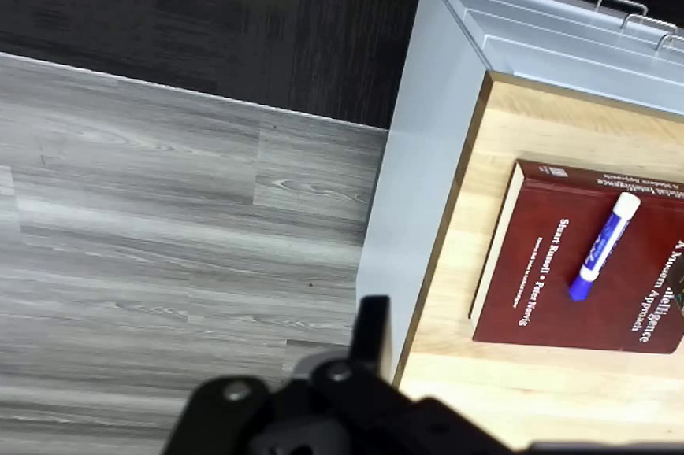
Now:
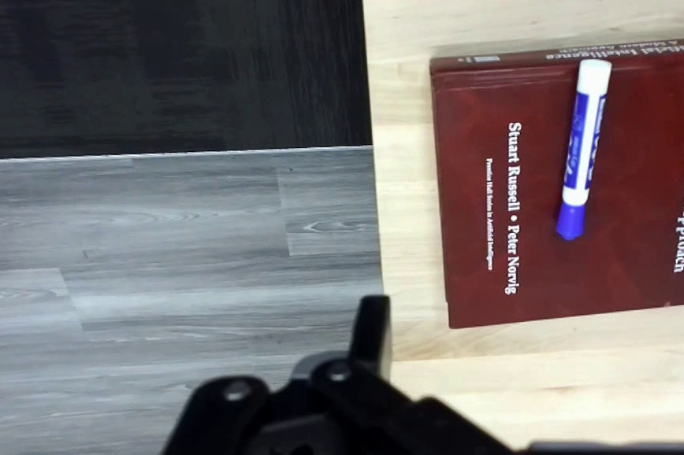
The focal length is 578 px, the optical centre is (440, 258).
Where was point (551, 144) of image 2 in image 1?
[583, 237]
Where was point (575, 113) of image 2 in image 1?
[607, 224]
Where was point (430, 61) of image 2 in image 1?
[516, 160]
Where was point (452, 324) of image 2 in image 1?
[474, 338]
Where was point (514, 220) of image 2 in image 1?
[541, 279]
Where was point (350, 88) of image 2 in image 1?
[350, 68]
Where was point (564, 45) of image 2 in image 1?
[606, 170]
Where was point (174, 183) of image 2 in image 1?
[156, 112]
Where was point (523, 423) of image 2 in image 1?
[492, 411]
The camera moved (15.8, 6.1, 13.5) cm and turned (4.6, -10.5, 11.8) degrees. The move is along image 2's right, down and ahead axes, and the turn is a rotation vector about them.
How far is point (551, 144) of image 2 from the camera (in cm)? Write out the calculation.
In image 1: (583, 237)
Lens distortion: small
Corrected for the turn = (583, 237) rotated by (-4.6, 10.5, -11.8) degrees = (698, 241)
Disparity in x = 698 − 551 = 147 px
Pixels from centre = 698 − 440 = 258 px
Depth = (focal length × move right − pixels from centre × move ahead) ÷ disparity = (578 × 15.8 − 258 × 13.5) ÷ 147 = (9132.4 − 3483) ÷ 147 = 5649.4 ÷ 147 = 38.4 cm
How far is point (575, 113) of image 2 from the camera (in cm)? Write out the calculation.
In image 1: (607, 224)
Lens distortion: small
Corrected for the turn = (607, 224) rotated by (-4.6, 10.5, -11.8) degrees = (721, 222)
Disparity in x = 721 − 575 = 146 px
Pixels from centre = 721 − 440 = 281 px
Depth = (focal length × move right − pixels from centre × move ahead) ÷ disparity = (578 × 15.8 − 281 × 13.5) ÷ 146 = (9132.4 − 3793.5) ÷ 146 = 5338.9 ÷ 146 = 36.6 cm
